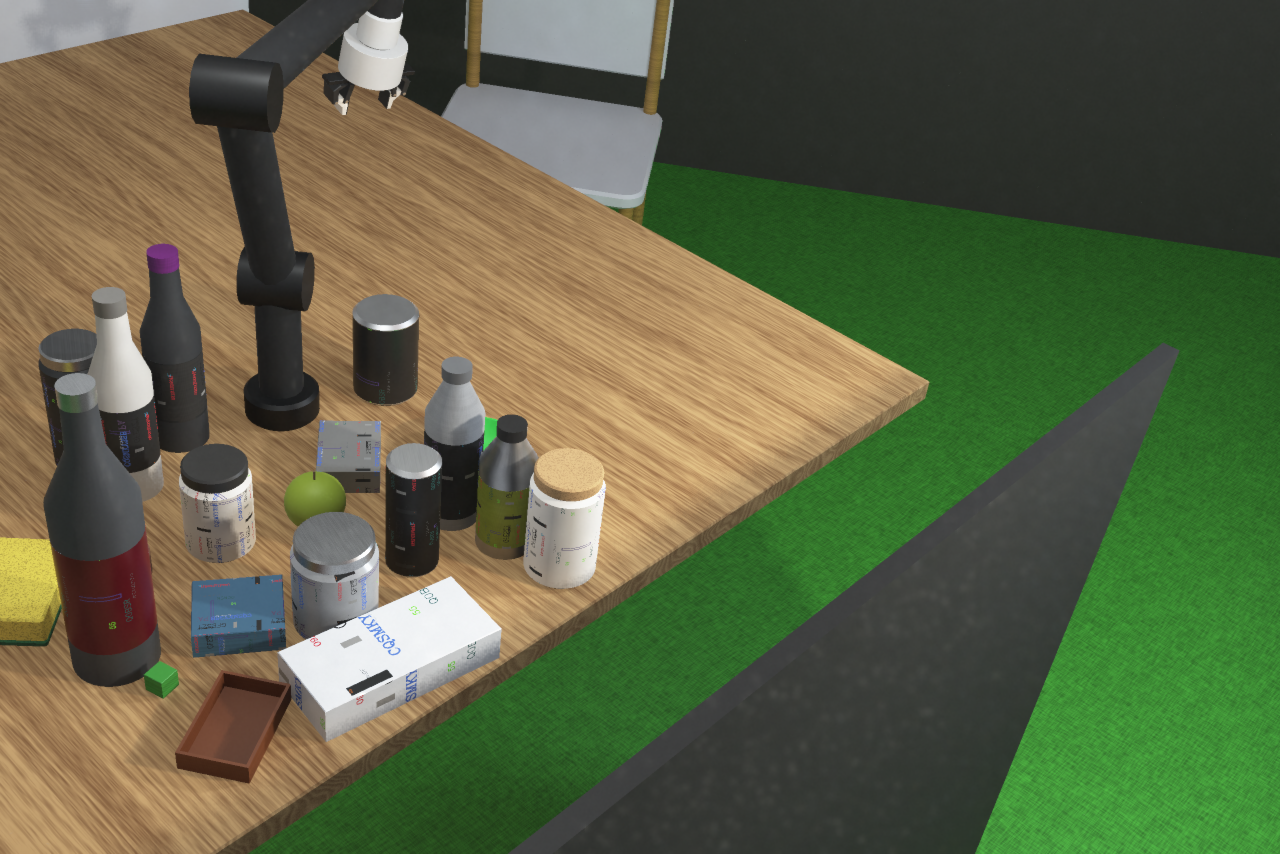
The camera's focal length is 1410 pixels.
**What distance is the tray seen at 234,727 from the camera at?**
About 1.22 m

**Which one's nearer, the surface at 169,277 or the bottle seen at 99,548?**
The bottle seen at 99,548

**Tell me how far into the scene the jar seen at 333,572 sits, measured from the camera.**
About 1.25 m

